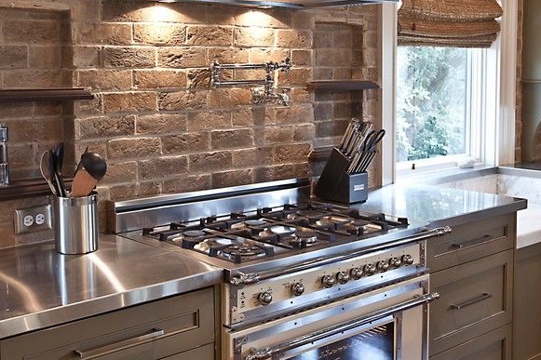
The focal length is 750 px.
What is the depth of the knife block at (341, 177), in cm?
303.7
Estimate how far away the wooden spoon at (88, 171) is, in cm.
220.7
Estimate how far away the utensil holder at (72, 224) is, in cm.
221.7
